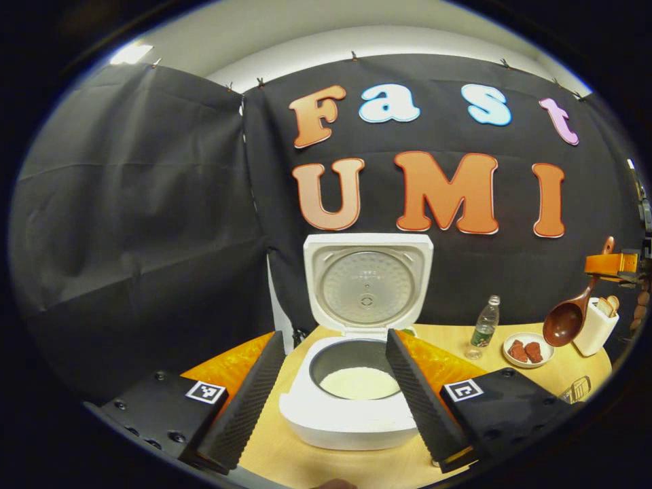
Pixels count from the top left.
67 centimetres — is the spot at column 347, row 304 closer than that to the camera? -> yes
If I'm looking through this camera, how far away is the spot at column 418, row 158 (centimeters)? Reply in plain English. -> Seen from the camera, the spot at column 418, row 158 lies at a depth of 65.6 centimetres.
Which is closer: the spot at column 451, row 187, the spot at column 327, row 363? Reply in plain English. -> Of the spot at column 451, row 187 and the spot at column 327, row 363, the lower depth value goes to the spot at column 327, row 363.
